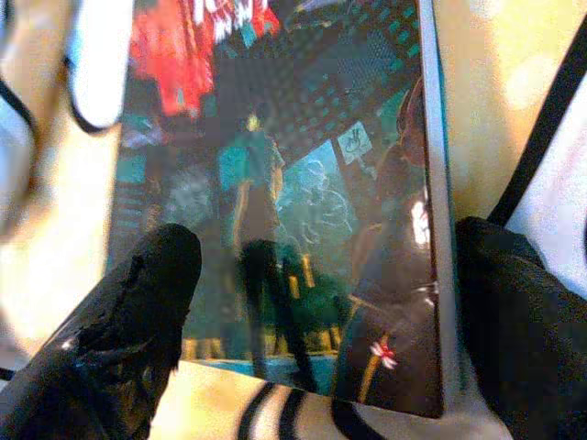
Of point (105, 362) and point (554, 47), which is a longer way from the camera? Point (554, 47).
Of point (33, 32) and point (537, 48), which is a longer way from the camera? Point (33, 32).
Of point (493, 282) and point (239, 37), which is a longer way from the camera? Point (239, 37).
Compute the depth of point (437, 220) in camera coordinates. Use inches. 3.0 in.
Calculate the distance from point (239, 37) to point (537, 48). Use inches. 3.4 in.
